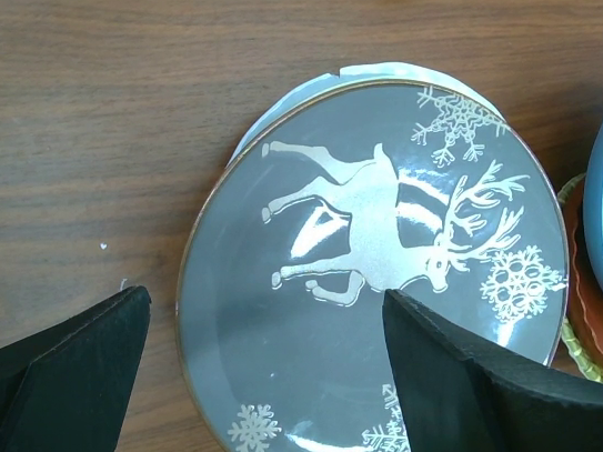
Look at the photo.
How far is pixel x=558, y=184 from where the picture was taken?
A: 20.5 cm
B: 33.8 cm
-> B
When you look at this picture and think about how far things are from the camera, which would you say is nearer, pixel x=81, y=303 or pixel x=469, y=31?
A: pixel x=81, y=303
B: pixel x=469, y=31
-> A
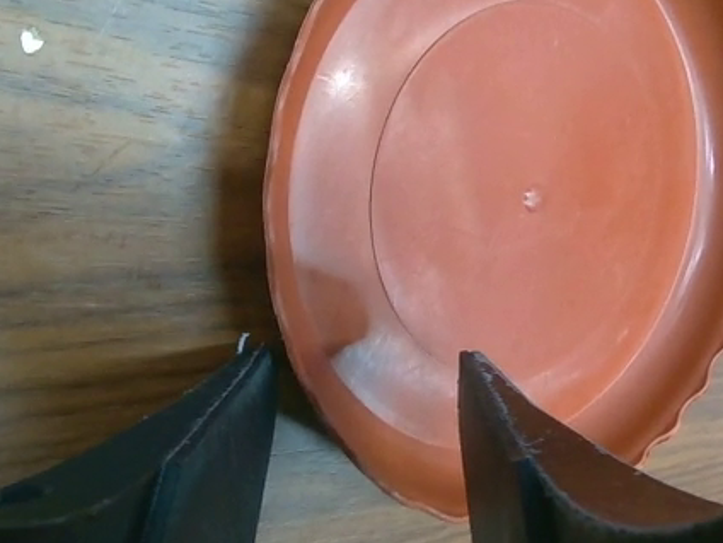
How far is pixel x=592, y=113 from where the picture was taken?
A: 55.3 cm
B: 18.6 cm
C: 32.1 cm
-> B
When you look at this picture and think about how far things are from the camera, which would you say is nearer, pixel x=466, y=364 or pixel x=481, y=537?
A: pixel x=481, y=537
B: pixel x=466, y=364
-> A
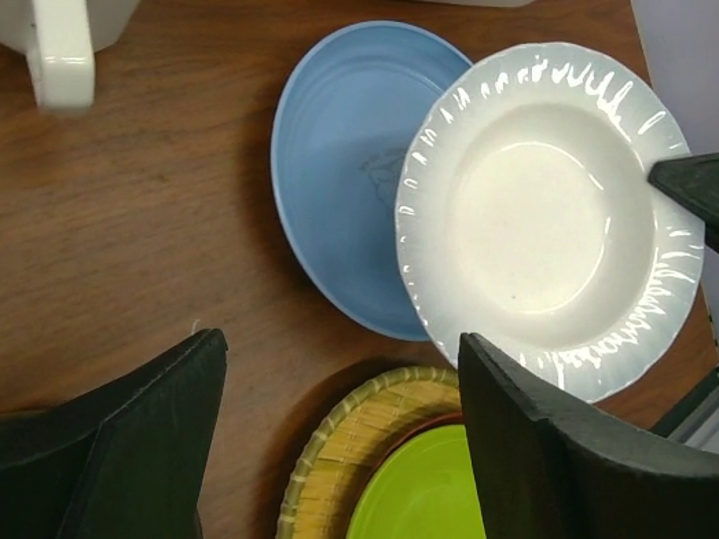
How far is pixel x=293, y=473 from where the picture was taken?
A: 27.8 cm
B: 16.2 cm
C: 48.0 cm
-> A
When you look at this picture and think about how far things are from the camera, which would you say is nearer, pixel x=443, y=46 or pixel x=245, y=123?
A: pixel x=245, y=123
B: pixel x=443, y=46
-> A
